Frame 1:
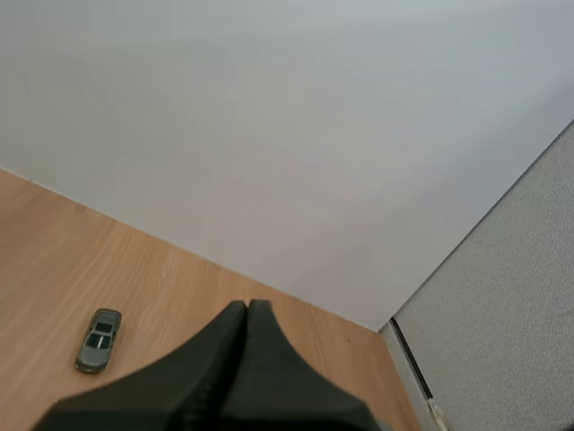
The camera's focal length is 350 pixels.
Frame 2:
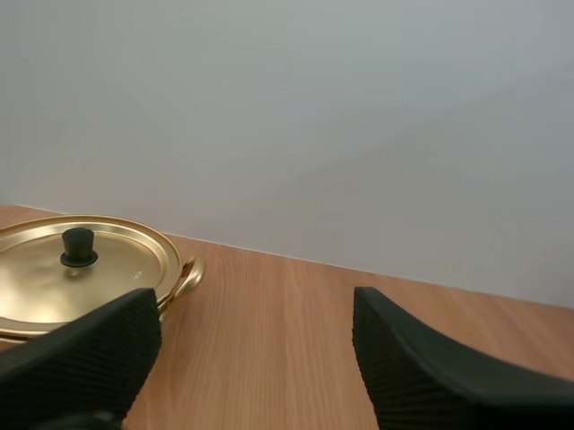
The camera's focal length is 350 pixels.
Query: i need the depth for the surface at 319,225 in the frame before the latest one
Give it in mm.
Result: 525 millimetres.
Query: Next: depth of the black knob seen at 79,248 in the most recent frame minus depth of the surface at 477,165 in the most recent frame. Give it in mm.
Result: -214 millimetres.
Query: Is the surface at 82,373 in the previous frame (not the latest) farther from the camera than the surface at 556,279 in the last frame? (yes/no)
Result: No.
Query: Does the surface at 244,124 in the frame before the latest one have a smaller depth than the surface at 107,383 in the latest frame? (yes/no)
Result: No.
